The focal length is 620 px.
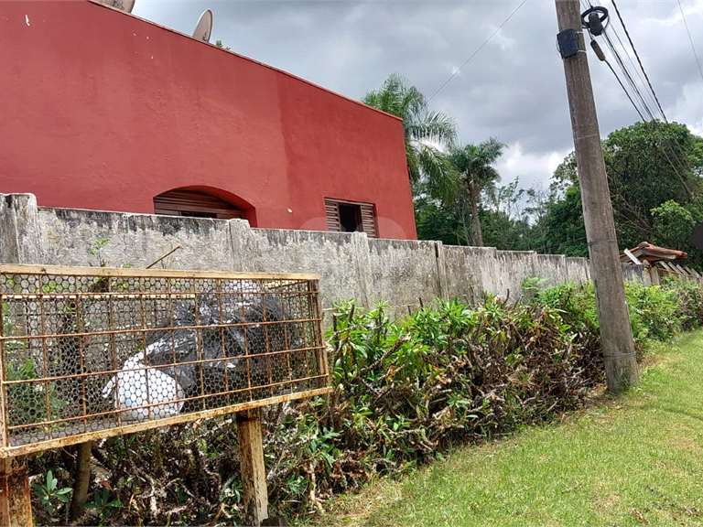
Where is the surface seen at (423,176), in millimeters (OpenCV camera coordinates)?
(2786, -3390, 23895)

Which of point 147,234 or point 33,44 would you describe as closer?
point 147,234

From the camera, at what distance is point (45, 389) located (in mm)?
2287

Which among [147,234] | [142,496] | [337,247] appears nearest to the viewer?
[142,496]

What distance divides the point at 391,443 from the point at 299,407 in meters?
0.93

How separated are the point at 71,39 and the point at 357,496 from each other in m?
6.33

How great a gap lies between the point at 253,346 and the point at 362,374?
161 centimetres

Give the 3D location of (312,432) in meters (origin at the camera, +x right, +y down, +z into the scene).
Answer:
(-0.25, 1.08, 3.95)

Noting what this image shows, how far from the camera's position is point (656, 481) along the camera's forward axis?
4.41 meters

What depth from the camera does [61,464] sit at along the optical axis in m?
2.96

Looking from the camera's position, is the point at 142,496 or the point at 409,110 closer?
the point at 142,496

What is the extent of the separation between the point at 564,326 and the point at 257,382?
15.5 feet

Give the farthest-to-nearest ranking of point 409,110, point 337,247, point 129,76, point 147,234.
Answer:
point 409,110
point 129,76
point 337,247
point 147,234

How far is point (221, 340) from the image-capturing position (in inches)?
112

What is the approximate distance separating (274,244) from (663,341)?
29.1 ft

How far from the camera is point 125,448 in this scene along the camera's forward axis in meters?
3.09

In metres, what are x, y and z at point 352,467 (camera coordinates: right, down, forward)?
(0.01, 1.40, 4.23)

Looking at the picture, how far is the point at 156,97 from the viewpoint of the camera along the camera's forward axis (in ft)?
26.9

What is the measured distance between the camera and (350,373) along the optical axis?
4430 mm

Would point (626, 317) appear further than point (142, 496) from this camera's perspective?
Yes

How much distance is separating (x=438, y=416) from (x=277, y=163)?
599 centimetres

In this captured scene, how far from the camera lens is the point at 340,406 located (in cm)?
423

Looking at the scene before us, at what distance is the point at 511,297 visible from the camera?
29.4ft
